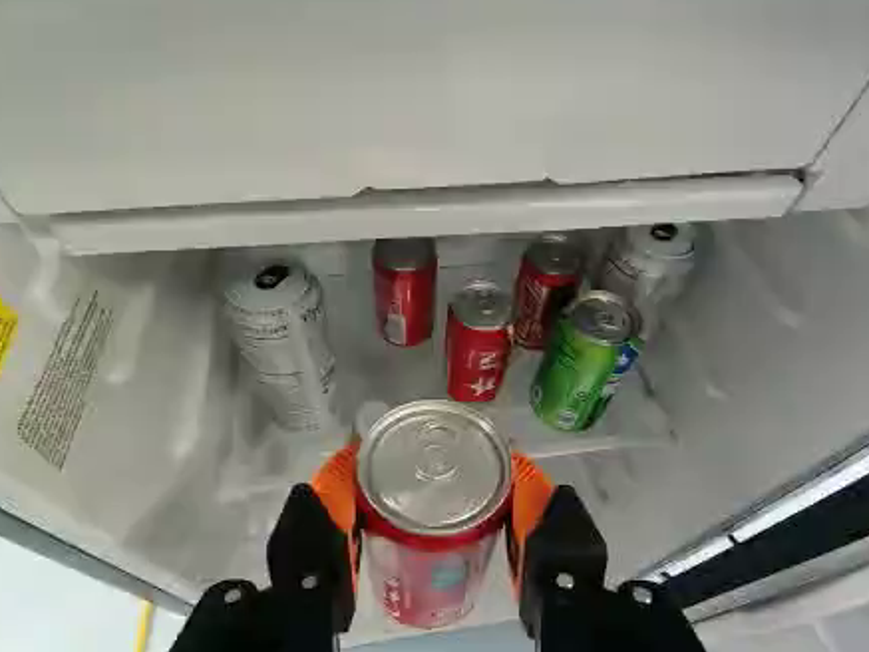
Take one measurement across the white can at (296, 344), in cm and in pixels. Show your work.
True size ≈ 5.6 cm
Edges: (242, 353), (327, 340)
Size in the image = √((327 - 242)² + (353 - 340)²) = 86 px
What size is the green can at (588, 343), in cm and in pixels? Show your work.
True size ≈ 12.2 cm
Edges: (549, 425), (613, 294)
Size in the image = √((613 - 549)² + (425 - 294)²) = 146 px
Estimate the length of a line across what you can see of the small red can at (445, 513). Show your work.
True size ≈ 4.2 cm
Edges: (360, 513), (508, 513)
Size in the image = 508 - 360 = 148 px
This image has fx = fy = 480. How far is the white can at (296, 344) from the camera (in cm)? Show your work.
Depth = focal length · true size / size in the image = 480 · 5.6 / 86 = 31.3 cm
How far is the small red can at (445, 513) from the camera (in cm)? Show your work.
Depth = focal length · true size / size in the image = 480 · 4.2 / 148 = 13.6 cm
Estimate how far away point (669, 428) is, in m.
0.427
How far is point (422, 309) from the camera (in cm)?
43.5
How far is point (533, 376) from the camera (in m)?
0.454
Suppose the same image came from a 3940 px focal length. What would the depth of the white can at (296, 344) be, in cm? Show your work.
Depth = focal length · true size / size in the image = 3940 · 5.6 / 86 = 256.6 cm
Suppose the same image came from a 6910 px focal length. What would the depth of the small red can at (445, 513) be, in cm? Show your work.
Depth = focal length · true size / size in the image = 6910 · 4.2 / 148 = 196.1 cm
